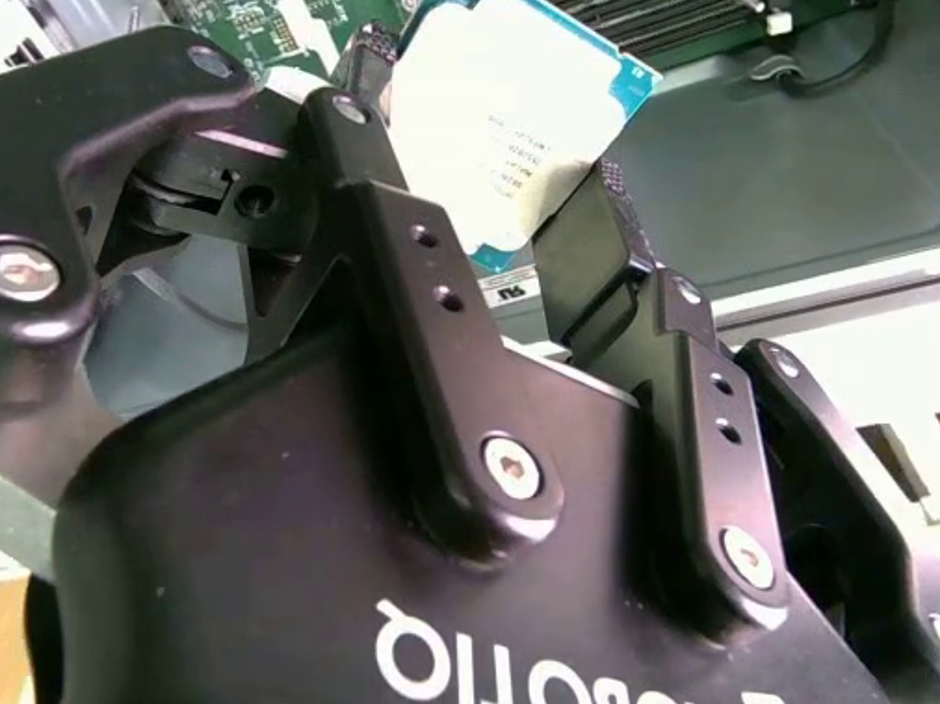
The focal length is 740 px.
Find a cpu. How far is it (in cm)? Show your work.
Location: (521, 99)
Edges: (399, 57), (566, 164)
Size in pixels = sqrt((566 - 399)^2 + (164 - 57)^2) = 198 px
Actual size: about 3.5 cm
Depth = focal length * actual size / size in pixels = 740 * 3.5 / 198 = 13.1 cm
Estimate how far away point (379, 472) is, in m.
0.063
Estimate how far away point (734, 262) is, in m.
0.228
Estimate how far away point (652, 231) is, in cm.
25.2
